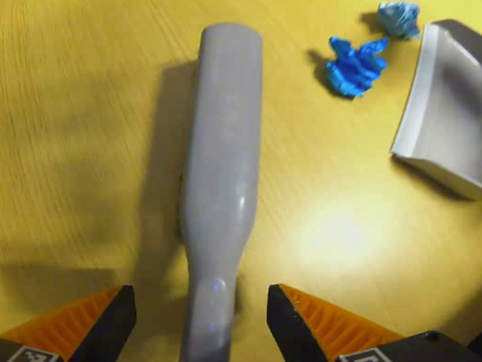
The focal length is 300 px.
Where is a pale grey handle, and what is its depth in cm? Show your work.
Location: (218, 199)
Edges: (184, 238), (244, 245)
Size in pixels = √((244 - 184)² + (245 - 238)²) = 60 px
Physical size ≈ 2.5 cm
Distance = focal length × physical size / size in pixels = 300 × 2.5 / 60 = 12.5 cm
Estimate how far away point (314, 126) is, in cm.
18.5
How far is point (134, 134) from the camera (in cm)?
17.8
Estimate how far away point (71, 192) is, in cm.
16.7
